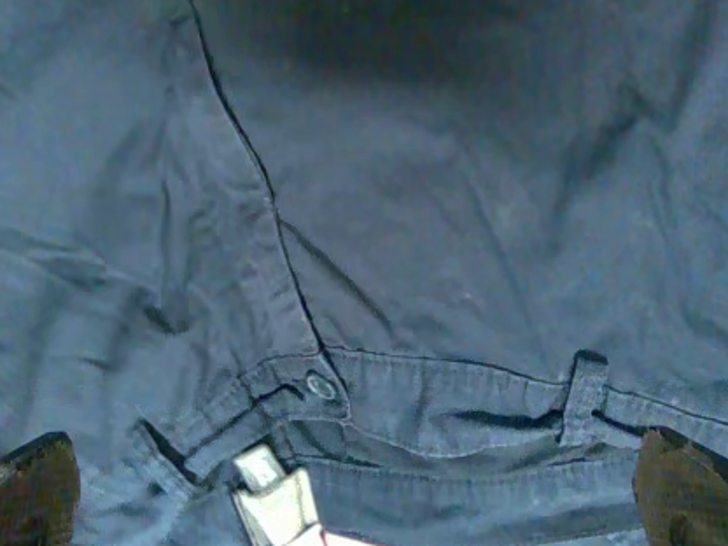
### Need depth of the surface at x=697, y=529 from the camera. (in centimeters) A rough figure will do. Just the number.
8

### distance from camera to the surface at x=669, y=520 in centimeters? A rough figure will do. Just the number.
9

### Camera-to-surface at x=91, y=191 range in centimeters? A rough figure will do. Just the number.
26

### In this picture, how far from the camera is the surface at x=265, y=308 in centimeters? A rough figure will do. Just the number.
27

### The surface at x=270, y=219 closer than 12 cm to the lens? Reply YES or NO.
NO

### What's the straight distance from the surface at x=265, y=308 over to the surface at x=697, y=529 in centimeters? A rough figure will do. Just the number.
21

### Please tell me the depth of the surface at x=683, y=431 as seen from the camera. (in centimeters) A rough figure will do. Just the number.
24

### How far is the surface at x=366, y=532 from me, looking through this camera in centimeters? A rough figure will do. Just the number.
27

